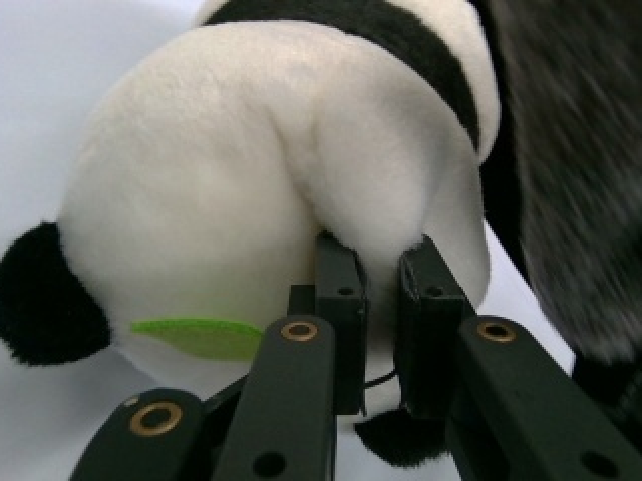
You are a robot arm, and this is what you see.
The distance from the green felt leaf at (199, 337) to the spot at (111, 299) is 3.5 centimetres.
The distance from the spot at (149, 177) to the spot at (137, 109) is 1.5 centimetres.
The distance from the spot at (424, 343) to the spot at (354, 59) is 7.5 centimetres.
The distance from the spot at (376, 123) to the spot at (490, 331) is 6.0 centimetres.
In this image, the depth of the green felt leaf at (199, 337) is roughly 11.3 centimetres.
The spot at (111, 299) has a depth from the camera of 13.0 centimetres.
